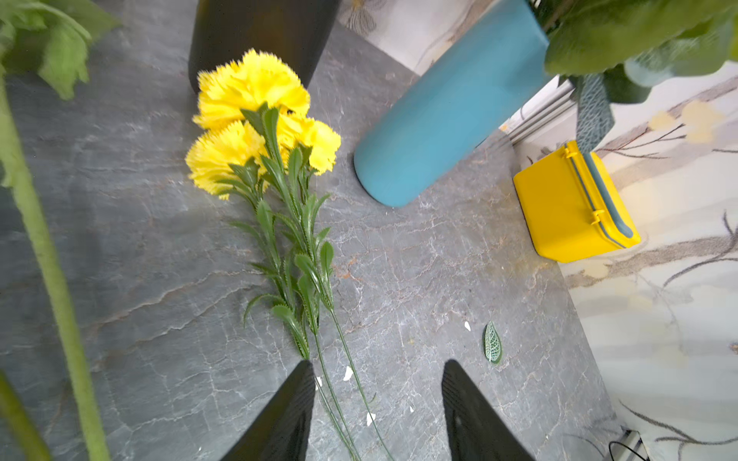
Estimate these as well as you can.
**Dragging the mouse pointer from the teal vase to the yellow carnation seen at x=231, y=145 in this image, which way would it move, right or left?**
Left

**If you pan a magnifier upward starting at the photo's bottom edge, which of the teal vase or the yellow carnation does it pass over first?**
The yellow carnation

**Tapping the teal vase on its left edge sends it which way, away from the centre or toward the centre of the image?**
Away from the centre

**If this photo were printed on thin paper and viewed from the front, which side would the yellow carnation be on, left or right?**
Left

